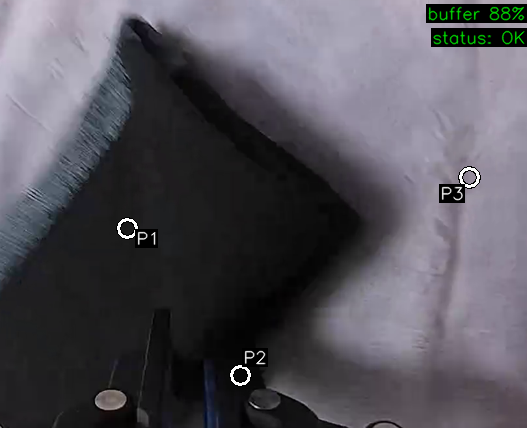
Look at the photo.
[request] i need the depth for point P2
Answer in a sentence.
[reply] The distance between the lens and point P2 is 0.089 meters.
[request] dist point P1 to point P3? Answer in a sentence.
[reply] The distance of point P1 from point P3 is about 0.124 meters.
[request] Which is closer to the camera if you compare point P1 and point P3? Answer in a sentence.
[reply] The nearer to the camera, of point P1 and point P3, is point P3.
